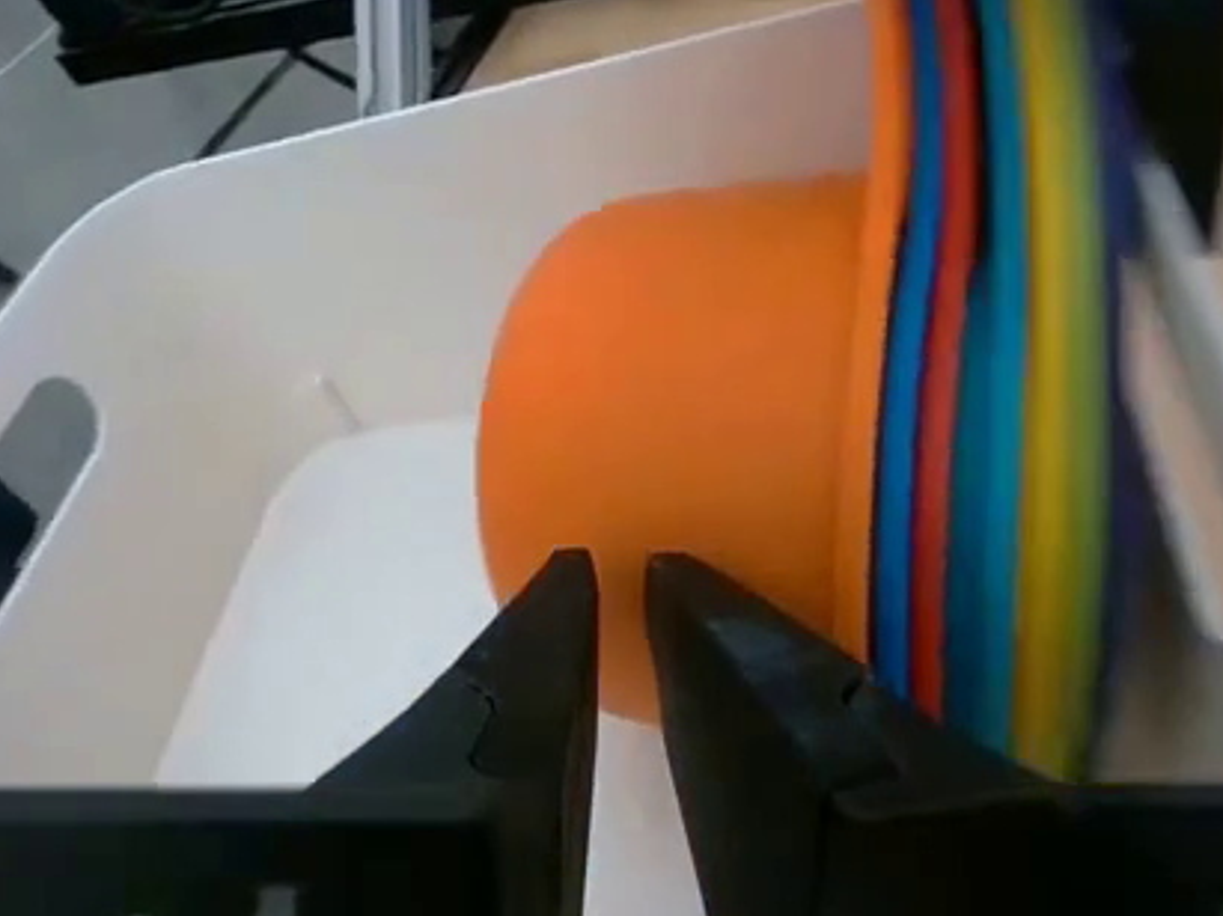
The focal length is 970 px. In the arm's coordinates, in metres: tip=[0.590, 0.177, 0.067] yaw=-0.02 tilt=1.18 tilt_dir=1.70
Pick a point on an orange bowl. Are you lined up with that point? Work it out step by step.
Orange bowl: pixel (706, 444)
Where the gripper would land if it went straight down: (737, 807)
Error right in the image ≈ 0.012 m (measured parallel to the ground, though from here the point appears left of the landing spot)
Error up in the image ≈ 0.010 m
Image right, in the arm's axes = (cos(yaw), sin(yaw)) = (cos(-0.02), sin(-0.02)) = (1.000, -0.020)
Image up, in the arm's axes = (-sin(yaw), cos(yaw)) = (0.020, 1.000)
Move = error right × image right + error up × image up = 0.012 × (1.000, -0.020) + 0.010 × (0.020, 1.000) = (0.012, 0.010) m
Target = tip + move = (0.590, 0.177) + (0.012, 0.010) = (0.602, 0.187) m
Distance to move = √(0.012² + 0.010²) = 0.016 m
Lined up (within 0.02 m)? 0.016 < 0.02, so yes
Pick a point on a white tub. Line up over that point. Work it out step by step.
White tub: pixel (200, 385)
Where the gripper would land if it went straight down: (737, 807)
Error right in the image ≈ -0.104 m
Error up in the image ≈ 0.099 m
Image right, in the arm's axes = (cos(yaw), sin(yaw)) = (cos(-0.02), sin(-0.02)) = (1.000, -0.020)
Image up, in the arm's axes = (-sin(yaw), cos(yaw)) = (0.020, 1.000)
Move = error right × image right + error up × image up = -0.104 × (1.000, -0.020) + 0.099 × (0.020, 1.000) = (-0.102, 0.101) m
Target = tip + move = (0.590, 0.177) + (-0.102, 0.101) = (0.488, 0.278) m
Distance to move = √((-0.102)² + 0.101²) = 0.144 m
Already lined up (within 0.02 m)? 0.144 ≥ 0.02, so no
